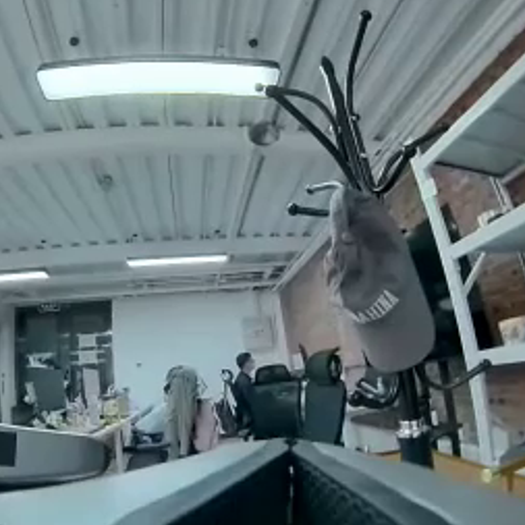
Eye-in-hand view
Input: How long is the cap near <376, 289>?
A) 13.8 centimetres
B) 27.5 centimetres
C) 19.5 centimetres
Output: B) 27.5 centimetres
